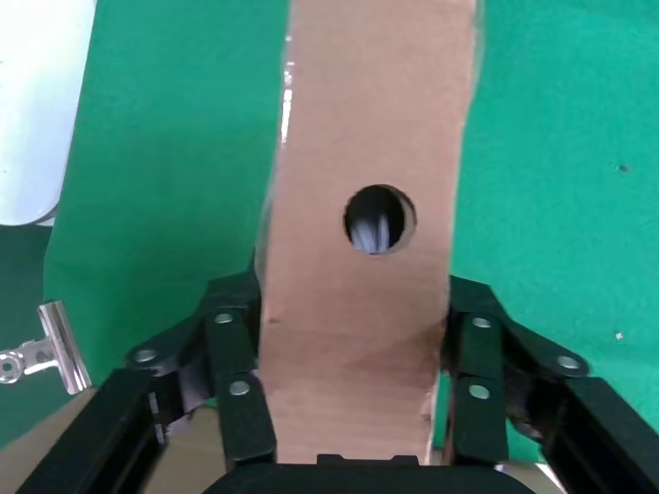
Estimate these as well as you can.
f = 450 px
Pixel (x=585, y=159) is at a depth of 300 millimeters.
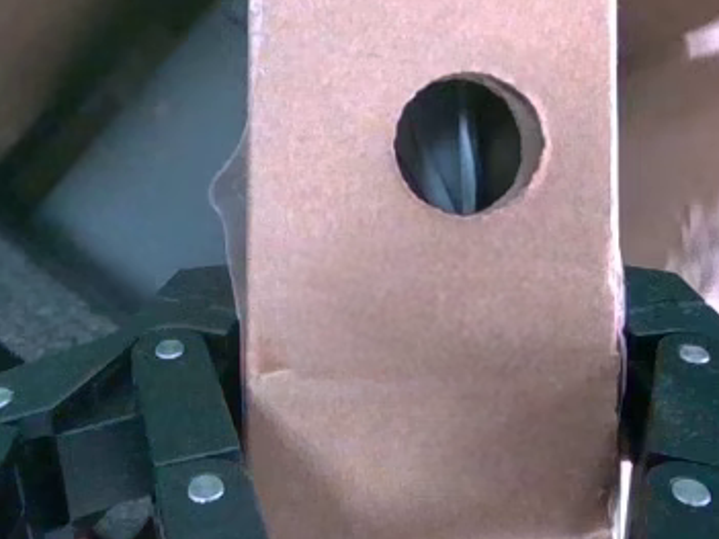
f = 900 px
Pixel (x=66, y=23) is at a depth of 468 millimeters.
